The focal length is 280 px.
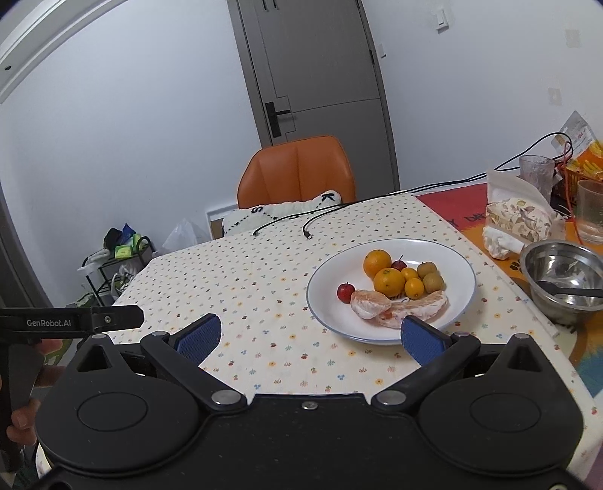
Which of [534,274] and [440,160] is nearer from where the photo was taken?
[534,274]

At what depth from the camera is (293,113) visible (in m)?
1.676

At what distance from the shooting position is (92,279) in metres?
1.815

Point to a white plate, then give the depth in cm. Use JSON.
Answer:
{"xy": [458, 297], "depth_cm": 28.9}

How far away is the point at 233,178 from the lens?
182.3 centimetres

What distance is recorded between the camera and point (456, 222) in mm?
502

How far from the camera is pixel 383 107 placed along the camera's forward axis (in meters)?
1.712

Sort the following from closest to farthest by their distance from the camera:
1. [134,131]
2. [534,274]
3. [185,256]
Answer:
[534,274], [185,256], [134,131]

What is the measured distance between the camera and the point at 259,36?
1.420 metres

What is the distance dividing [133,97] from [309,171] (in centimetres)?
150.5

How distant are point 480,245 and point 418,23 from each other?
1.229 m

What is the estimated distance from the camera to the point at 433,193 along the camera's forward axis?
663mm

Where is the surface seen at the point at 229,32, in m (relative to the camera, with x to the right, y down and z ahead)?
(-0.529, -1.425, 1.387)

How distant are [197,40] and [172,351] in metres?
2.053

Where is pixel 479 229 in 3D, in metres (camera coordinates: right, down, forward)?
(0.314, -0.037, 0.455)

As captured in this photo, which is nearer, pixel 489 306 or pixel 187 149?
pixel 489 306

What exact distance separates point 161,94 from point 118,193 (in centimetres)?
79.2

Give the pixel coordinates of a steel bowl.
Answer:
[565, 278]

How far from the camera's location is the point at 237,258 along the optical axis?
1.884 feet
